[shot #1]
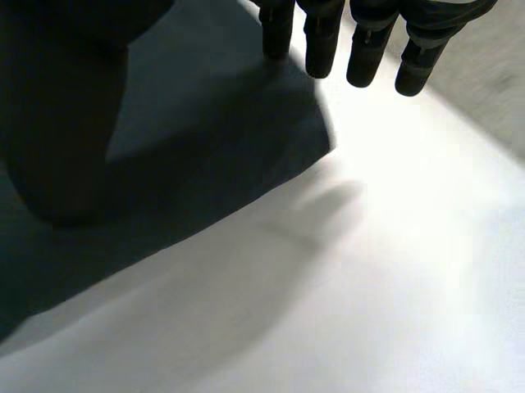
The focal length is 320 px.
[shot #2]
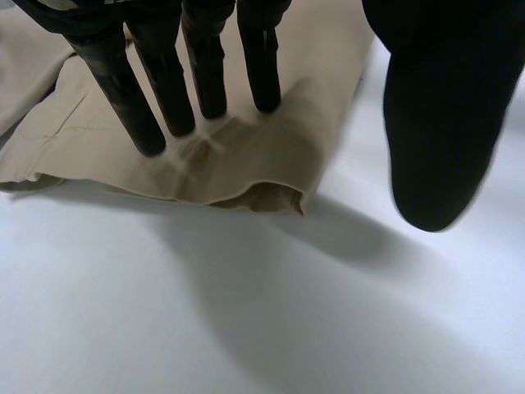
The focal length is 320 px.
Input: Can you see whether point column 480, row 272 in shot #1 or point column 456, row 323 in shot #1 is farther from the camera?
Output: Point column 480, row 272 in shot #1 is farther.
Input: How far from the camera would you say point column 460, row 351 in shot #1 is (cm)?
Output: Somewhere near 18.1 centimeters.
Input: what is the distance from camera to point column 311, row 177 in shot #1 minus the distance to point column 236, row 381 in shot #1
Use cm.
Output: Point column 311, row 177 in shot #1 is farther by 10.6 centimeters.
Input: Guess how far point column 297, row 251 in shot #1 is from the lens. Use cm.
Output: 17.8 centimeters, roughly.
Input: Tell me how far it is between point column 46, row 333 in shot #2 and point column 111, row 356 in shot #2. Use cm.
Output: Close to 5.4 centimeters.
